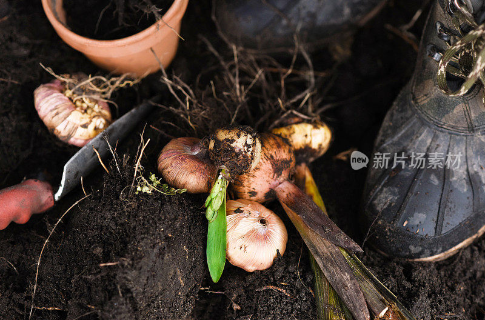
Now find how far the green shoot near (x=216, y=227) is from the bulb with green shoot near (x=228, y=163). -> approximately 2 in
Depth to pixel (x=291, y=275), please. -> approximately 15 in
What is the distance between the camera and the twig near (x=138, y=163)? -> approximately 14 in
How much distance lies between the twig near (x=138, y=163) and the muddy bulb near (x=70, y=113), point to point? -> approximately 4 in
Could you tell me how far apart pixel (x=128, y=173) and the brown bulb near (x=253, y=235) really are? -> approximately 4 in
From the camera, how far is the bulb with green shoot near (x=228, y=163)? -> approximately 14 in
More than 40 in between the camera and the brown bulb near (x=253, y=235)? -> no
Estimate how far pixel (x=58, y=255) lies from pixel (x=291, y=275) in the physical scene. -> approximately 7 in
